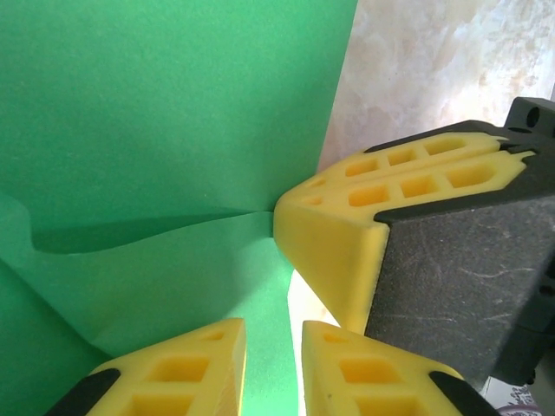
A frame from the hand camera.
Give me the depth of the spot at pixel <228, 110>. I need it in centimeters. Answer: about 8.6 cm
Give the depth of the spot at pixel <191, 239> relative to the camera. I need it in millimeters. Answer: about 85 mm
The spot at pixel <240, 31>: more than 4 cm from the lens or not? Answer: yes
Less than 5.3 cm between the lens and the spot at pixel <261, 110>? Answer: no
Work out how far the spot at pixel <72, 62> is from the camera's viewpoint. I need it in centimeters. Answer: about 6.0 cm
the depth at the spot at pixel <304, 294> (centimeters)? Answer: about 13.1 cm
